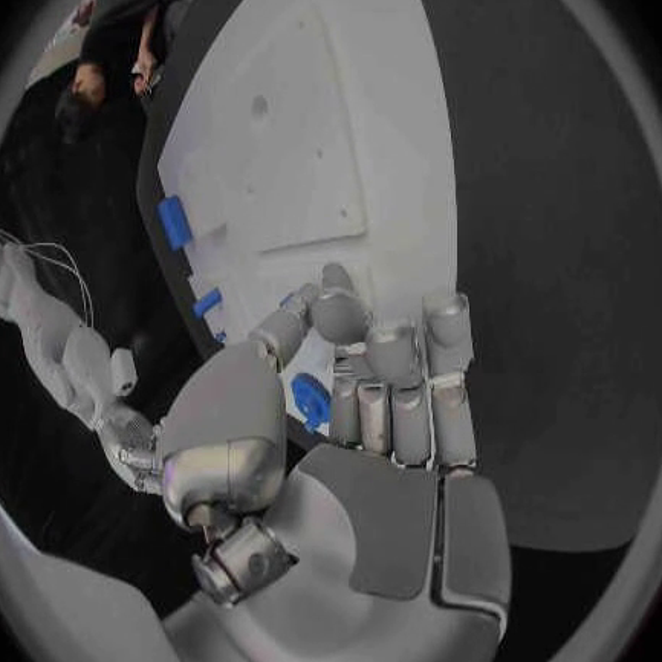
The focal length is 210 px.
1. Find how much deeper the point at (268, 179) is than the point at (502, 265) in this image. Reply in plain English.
The difference in camera distance, the point at (268, 179) minus the point at (502, 265), is 1.7 inches.
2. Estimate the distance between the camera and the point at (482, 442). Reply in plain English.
The point at (482, 442) lies at roughly 5.7 inches from the camera.
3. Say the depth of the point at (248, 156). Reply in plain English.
The camera is separated from the point at (248, 156) by 5.1 inches.
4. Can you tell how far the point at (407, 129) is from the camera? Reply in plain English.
The depth of the point at (407, 129) is 3.2 inches.
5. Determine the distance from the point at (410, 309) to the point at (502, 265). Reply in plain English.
In the real scene, the point at (410, 309) and the point at (502, 265) are separated by 2.4 inches, point to point.
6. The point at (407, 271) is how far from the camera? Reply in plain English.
The distance from the camera to the point at (407, 271) is 4.6 inches.
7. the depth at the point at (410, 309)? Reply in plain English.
The range from the camera to the point at (410, 309) is 5.0 inches.
